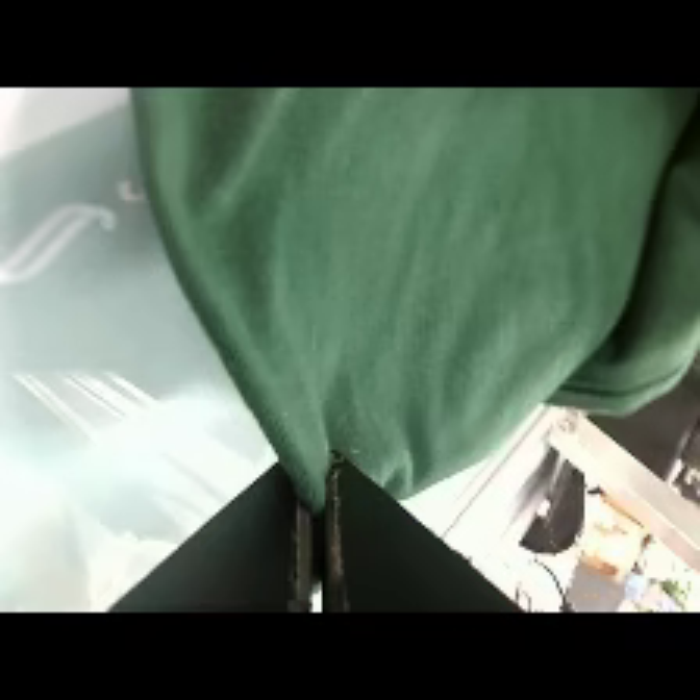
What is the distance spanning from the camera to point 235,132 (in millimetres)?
159

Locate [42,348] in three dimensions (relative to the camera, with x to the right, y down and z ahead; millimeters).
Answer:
(-58, -3, 153)

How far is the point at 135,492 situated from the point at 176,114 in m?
0.099

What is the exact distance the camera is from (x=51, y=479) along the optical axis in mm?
172

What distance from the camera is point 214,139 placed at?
0.516 ft

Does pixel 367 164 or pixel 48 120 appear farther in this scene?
pixel 367 164

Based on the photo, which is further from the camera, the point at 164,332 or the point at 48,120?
the point at 164,332

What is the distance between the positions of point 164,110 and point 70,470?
0.277 feet

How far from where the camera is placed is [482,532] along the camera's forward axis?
528mm

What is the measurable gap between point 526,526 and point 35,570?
0.523m

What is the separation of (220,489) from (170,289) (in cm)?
7.9

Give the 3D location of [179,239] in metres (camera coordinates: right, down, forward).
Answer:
(-0.032, -0.027, 0.163)

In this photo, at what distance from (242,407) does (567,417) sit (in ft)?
1.240

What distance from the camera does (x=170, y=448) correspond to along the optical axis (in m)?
0.201

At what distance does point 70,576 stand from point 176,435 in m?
0.044

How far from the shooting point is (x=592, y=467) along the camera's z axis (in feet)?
1.709

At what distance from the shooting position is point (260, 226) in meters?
0.174

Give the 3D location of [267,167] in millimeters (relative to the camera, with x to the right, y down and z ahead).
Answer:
(-13, -44, 169)

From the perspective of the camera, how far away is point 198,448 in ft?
0.693

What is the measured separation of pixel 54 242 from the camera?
145 mm
